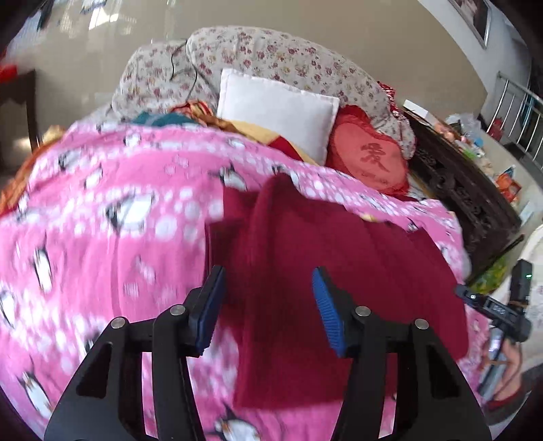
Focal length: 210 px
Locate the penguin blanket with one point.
<101, 221>
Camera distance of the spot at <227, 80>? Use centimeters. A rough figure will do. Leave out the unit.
55
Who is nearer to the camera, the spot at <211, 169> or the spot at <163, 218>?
spot at <163, 218>
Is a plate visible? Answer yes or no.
no
